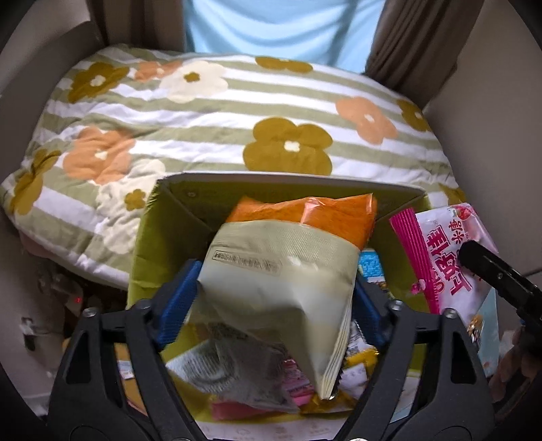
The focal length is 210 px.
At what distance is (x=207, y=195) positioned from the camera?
0.19 meters

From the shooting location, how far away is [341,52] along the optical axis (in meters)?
0.94

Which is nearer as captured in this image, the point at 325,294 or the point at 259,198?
the point at 325,294

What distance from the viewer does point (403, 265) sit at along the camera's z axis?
0.23 metres

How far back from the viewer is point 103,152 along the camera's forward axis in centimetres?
48.0

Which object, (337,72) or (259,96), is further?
(337,72)

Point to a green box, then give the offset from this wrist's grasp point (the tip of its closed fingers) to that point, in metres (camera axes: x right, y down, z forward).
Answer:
(149, 244), offset (-0.103, -0.003, 0.026)

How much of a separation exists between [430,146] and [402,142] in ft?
0.67

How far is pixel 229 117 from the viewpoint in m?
0.63

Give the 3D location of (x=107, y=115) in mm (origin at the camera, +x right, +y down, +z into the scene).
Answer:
(-558, -317, 502)

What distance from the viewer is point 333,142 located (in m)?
0.65

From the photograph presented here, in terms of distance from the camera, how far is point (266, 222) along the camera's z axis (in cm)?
10.5

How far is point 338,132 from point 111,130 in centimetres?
78.6

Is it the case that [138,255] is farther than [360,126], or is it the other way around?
[360,126]

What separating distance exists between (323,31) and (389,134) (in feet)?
2.34

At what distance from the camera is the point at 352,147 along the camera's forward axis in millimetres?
662

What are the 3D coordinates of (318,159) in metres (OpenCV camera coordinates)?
(0.148, -0.147, 0.611)

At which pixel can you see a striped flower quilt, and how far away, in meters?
[237, 119], 0.628 meters
